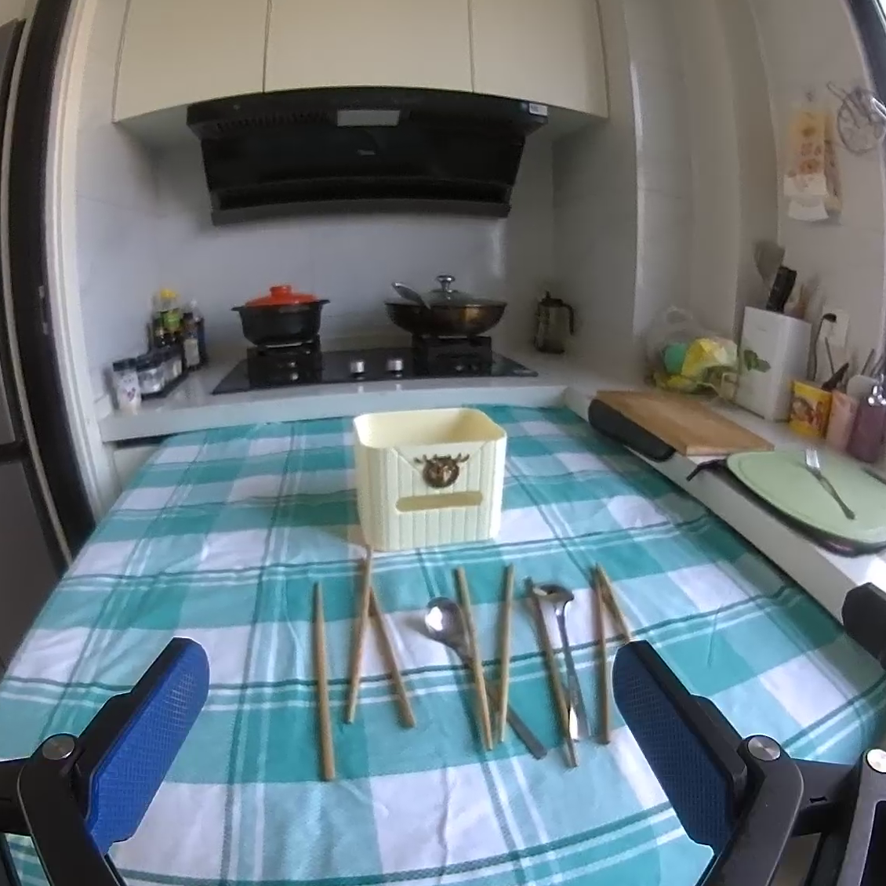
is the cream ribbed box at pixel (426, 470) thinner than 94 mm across nope
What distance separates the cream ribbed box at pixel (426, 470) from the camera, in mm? 499 mm or so.
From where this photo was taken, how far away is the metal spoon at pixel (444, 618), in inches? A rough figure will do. It's roughly 16 in from the lens.
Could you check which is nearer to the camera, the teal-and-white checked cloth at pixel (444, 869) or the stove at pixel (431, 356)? The teal-and-white checked cloth is closest.
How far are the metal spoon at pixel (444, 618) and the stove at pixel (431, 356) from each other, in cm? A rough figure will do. Straight line: 88 cm.
